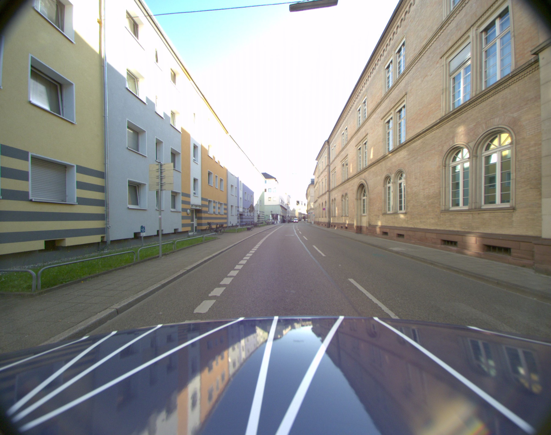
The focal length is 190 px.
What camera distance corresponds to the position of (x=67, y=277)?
15.9ft

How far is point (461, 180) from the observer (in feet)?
25.8

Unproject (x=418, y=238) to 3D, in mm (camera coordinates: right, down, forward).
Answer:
(7490, 1010, 10179)

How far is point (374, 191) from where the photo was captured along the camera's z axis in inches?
608

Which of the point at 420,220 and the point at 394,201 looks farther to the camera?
the point at 394,201

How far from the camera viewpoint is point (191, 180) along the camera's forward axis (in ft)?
49.3

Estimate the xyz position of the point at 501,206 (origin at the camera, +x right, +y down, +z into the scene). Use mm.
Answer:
(7615, -456, 6548)

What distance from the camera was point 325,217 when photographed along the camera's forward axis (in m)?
33.5

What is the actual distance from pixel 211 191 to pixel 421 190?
16.6m

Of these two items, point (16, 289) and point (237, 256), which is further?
point (237, 256)

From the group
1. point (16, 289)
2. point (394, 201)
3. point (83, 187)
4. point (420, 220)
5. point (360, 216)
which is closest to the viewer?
point (16, 289)

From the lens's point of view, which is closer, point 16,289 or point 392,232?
point 16,289

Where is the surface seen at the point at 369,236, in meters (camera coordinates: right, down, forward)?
(7.72, 1.43, 16.05)

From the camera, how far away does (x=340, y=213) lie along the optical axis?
25.2m

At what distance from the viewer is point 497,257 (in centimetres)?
655

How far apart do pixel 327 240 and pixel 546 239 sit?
9.61 meters

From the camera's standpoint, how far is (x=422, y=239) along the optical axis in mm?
9857

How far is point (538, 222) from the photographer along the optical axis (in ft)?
17.8

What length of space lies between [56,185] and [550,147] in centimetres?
1421

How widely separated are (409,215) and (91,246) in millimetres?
15123

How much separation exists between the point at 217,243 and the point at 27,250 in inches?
292

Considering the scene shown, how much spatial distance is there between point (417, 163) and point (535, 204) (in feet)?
18.1

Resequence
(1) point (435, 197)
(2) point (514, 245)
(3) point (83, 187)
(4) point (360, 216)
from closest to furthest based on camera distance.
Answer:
(2) point (514, 245) → (3) point (83, 187) → (1) point (435, 197) → (4) point (360, 216)
